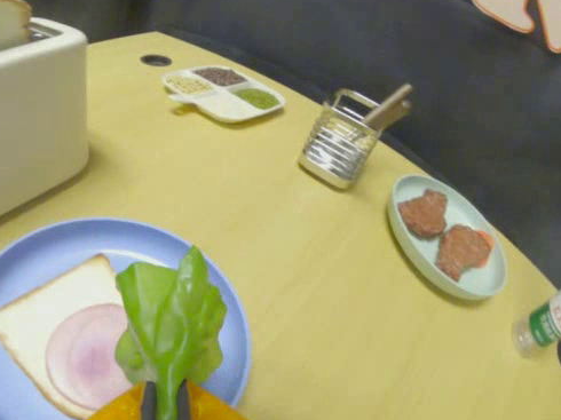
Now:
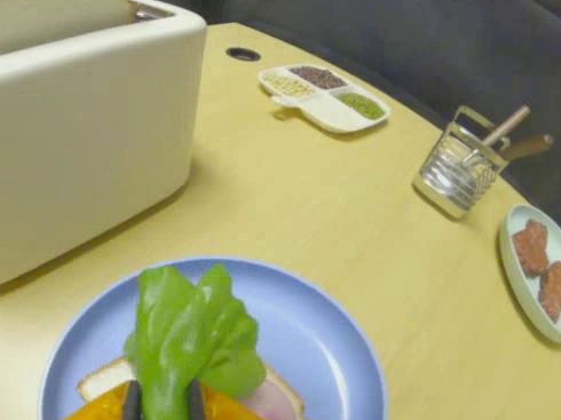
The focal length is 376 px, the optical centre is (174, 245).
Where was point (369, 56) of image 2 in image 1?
[277, 53]
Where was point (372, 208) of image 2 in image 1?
[256, 183]
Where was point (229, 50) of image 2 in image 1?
[143, 58]
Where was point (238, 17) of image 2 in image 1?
[159, 25]
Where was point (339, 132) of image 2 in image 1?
[229, 121]
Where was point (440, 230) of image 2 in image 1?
[325, 200]
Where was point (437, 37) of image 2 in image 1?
[344, 31]
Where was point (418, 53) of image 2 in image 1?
[325, 48]
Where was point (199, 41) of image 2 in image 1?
[82, 52]
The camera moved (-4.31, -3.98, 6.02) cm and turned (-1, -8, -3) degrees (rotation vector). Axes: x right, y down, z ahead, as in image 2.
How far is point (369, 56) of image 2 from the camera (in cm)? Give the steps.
Same point in image 1: (277, 53)
Lens distortion: too large to triangulate
Depth by eye: about 58.7 cm
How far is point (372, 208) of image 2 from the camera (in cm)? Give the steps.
Same point in image 1: (256, 183)
Lens distortion: too large to triangulate
Depth by eye: about 33.6 cm
